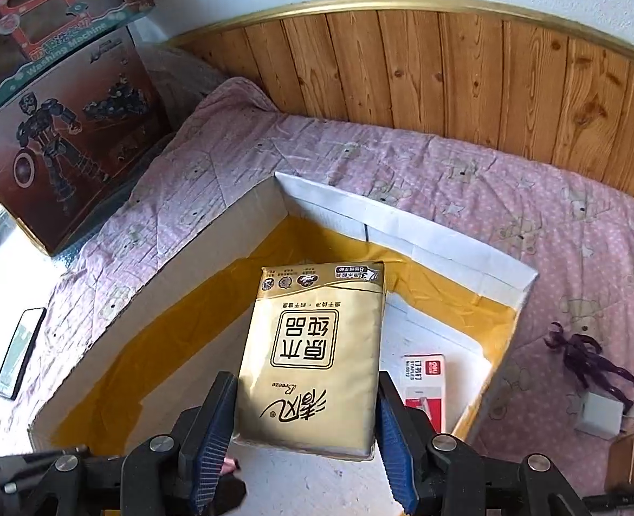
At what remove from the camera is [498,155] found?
1.415 feet

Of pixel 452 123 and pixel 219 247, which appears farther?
pixel 452 123

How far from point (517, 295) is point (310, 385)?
6.27 inches

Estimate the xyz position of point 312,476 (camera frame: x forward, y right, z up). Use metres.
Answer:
(0.220, -0.002, -0.169)

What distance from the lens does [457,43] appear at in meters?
0.370

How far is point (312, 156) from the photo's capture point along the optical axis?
1.704ft

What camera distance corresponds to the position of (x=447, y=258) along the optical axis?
215 millimetres

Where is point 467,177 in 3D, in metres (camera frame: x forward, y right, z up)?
(0.419, 0.206, 0.114)

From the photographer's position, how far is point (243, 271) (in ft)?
0.975

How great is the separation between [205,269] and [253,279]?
5.9cm

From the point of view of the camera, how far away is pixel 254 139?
0.599 m

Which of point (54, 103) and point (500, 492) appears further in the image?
point (54, 103)

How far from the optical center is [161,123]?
72.6 centimetres

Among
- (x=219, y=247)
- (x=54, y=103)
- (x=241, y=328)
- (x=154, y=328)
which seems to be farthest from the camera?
(x=54, y=103)

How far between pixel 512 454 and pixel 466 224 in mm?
254

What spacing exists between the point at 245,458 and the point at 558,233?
1.364 feet

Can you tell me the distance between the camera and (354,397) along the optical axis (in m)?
0.098

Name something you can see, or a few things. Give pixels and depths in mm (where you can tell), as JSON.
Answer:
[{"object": "purple ribbon", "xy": [590, 354]}, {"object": "black pen", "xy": [633, 498]}, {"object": "phone", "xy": [21, 351], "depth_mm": 376}, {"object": "gold tissue pack", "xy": [314, 354], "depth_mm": 110}, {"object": "wood-panelled wall", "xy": [519, 77], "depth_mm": 352}, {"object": "white cube", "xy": [601, 414]}]
